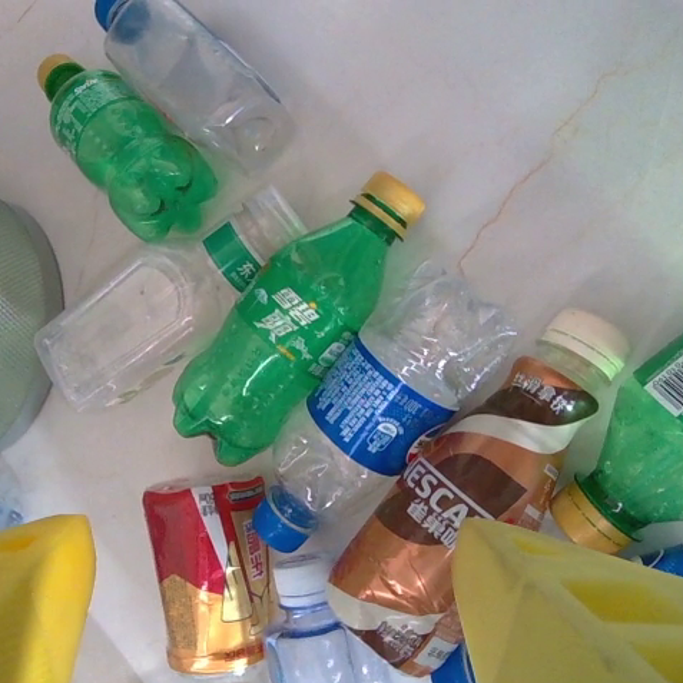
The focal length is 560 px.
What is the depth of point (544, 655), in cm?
6.5
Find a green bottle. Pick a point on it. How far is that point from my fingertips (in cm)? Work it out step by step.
Where the fingertips would meet: pixel (274, 545), depth ≈ 9.4 cm
Green bottle: pixel (298, 337), depth ≈ 25.8 cm
Ahead = object depth − fingertip depth = 25.8 − 9.4 = 16.4 cm
Right of the fingertips ≈ 1.3 cm
Down from the fingertips ≈ -3.7 cm
Straight-line distance = √(ahead² + right² + down²) = √(16.4² + 1.3² + (-3.7)²) = 16.9 cm
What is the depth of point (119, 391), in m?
0.312
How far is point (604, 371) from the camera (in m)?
0.223
